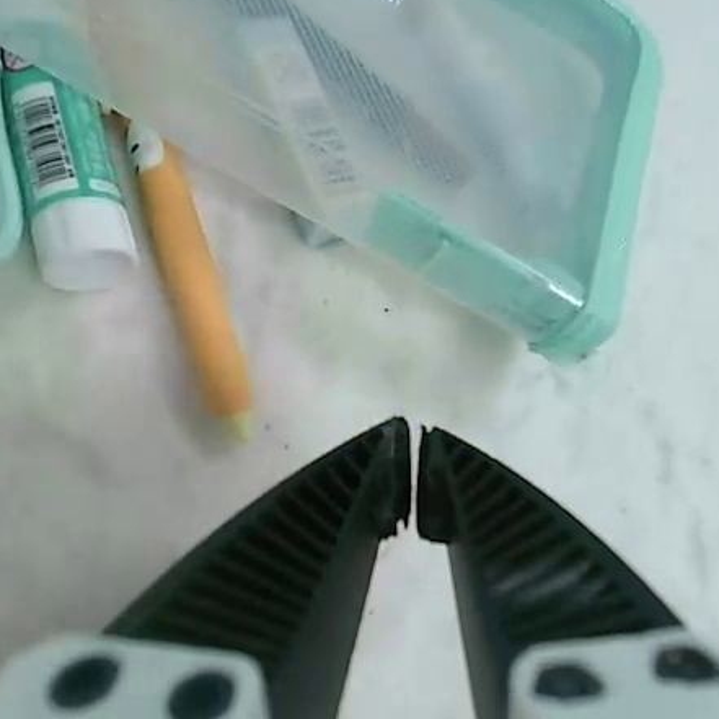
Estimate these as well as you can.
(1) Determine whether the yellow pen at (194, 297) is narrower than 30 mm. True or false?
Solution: true
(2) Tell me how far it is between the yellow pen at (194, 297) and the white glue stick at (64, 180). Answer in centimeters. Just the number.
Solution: 3
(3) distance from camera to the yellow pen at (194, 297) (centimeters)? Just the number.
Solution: 16
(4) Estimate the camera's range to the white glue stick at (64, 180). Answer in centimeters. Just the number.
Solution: 15
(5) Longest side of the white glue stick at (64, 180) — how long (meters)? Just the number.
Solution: 0.05
